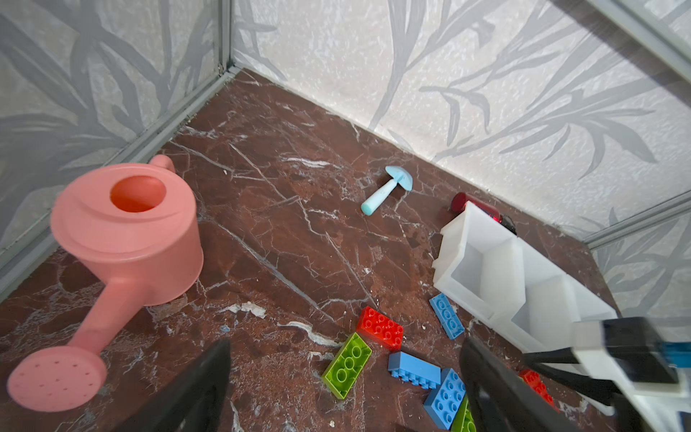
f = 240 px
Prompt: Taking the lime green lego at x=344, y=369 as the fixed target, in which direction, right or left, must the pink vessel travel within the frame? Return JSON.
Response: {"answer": "right"}

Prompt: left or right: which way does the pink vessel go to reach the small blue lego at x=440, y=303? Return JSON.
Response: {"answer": "right"}

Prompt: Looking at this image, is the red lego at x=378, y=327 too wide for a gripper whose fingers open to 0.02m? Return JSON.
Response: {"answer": true}

